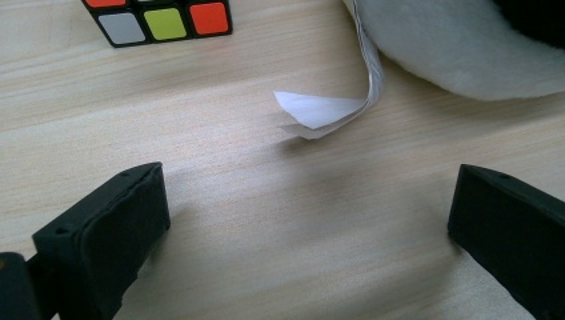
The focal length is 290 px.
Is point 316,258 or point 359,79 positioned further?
point 359,79

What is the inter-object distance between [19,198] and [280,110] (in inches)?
3.91

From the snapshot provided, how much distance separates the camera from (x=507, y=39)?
72 millimetres

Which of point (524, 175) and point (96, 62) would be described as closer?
point (524, 175)

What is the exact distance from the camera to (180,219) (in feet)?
0.322

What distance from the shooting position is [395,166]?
10.7cm

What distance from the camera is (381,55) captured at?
0.129 metres

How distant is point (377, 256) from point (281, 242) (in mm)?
31

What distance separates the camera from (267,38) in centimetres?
13.5

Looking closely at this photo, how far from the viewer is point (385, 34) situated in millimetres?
103

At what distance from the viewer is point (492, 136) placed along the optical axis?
0.112m

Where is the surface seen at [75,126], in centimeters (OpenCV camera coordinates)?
(-8.3, -1.4, 11.4)

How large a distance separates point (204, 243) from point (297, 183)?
38mm

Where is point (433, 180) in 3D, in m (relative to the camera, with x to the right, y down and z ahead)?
(0.055, 0.007, 0.104)

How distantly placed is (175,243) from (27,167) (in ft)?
0.215

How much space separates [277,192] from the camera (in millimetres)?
102

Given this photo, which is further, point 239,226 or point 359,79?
point 359,79

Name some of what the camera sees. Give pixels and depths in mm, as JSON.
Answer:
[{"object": "colour puzzle cube", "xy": [160, 20], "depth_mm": 122}]
